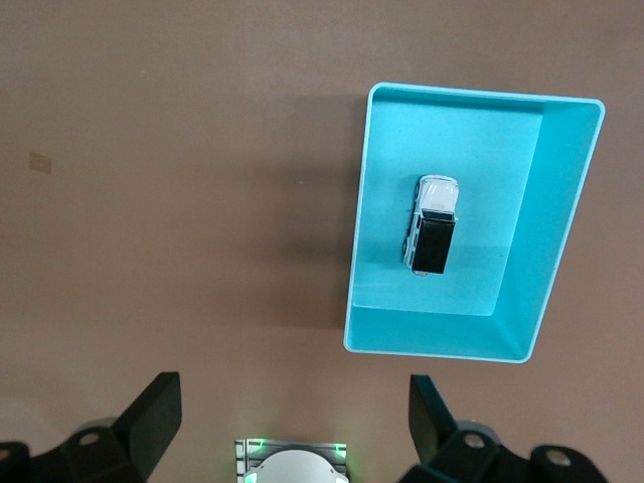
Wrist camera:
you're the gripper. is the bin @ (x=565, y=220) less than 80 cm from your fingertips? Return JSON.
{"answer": true}
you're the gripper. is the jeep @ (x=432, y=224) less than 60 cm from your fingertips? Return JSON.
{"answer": true}
